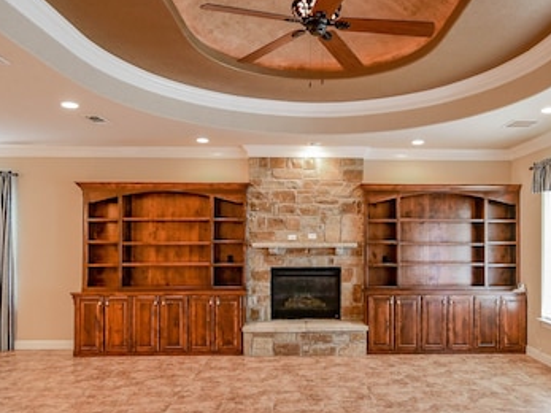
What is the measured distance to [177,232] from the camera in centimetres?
730

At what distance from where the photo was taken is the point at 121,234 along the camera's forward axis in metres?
7.02

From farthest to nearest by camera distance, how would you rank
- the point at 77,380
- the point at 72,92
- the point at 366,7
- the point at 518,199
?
the point at 518,199, the point at 77,380, the point at 72,92, the point at 366,7

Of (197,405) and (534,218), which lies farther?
(534,218)

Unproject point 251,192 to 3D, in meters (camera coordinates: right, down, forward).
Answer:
(-0.32, -0.19, 7.03)

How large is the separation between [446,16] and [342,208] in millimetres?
3541

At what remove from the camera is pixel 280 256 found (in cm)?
695

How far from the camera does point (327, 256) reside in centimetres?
691

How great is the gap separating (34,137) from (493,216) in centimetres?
643

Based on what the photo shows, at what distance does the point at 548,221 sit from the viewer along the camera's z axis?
5865mm

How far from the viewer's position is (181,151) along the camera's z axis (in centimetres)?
728

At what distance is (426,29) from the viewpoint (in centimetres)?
314

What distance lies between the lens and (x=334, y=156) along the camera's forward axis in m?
7.00

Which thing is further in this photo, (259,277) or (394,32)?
(259,277)

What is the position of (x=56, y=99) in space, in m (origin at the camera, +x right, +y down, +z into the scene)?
(-2.03, -0.99, 4.82)

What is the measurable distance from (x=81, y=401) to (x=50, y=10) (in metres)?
3.54

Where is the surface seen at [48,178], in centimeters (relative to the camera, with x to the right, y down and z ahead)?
(-327, -39, 746)

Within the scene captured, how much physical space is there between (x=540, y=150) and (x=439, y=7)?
336 cm

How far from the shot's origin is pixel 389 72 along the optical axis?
487 centimetres

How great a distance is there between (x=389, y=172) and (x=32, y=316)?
5624 mm

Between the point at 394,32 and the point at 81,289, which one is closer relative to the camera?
the point at 394,32

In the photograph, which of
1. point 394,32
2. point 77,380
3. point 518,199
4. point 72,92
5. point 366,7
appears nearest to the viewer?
point 394,32

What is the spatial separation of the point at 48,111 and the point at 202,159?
242 cm
